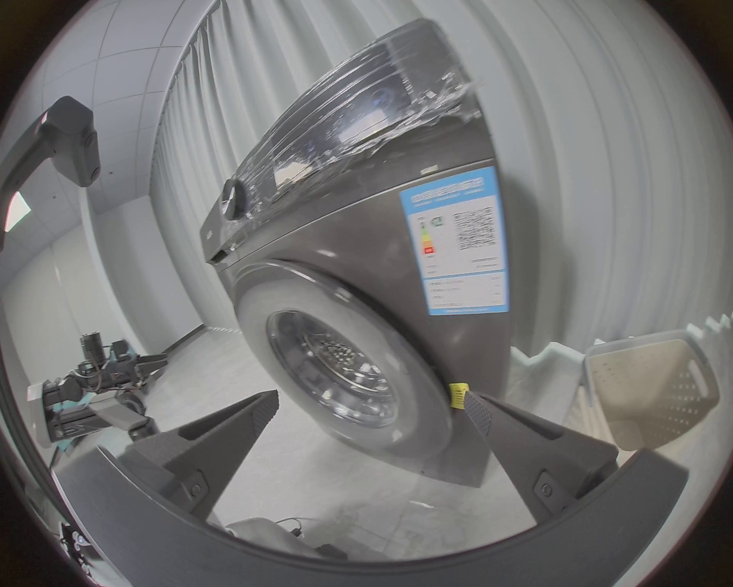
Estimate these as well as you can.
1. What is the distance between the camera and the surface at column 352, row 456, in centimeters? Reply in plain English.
The depth of the surface at column 352, row 456 is 58.5 cm.
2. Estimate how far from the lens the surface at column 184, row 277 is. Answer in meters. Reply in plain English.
In camera coordinates, the surface at column 184, row 277 has a depth of 2.471 m.
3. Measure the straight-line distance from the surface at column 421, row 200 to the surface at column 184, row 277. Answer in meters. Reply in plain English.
The estimated distance from the surface at column 184, row 277 to the surface at column 421, row 200 is 3.753 m.
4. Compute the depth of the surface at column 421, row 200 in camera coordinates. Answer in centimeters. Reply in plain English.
The camera is separated from the surface at column 421, row 200 by 13.3 cm.
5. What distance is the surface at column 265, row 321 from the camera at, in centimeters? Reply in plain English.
The surface at column 265, row 321 appears at a camera distance of 37.3 cm.
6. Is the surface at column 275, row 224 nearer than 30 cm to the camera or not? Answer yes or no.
yes
